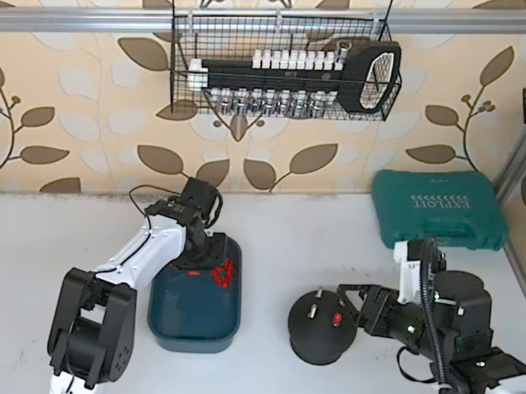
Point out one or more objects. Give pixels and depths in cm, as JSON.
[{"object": "green plastic tool case", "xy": [455, 208], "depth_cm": 113.7}, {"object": "black dome screw fixture", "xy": [314, 327], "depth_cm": 90.3}, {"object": "black socket set holder", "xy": [302, 81], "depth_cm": 86.0}]
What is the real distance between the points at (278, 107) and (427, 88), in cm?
35.4
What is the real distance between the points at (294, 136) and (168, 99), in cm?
37.1
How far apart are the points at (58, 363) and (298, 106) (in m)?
0.551
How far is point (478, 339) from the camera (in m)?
0.656
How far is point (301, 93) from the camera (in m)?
0.869
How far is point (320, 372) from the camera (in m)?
0.959
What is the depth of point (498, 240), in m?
1.099
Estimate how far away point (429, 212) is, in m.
1.147
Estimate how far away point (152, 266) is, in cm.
75.0
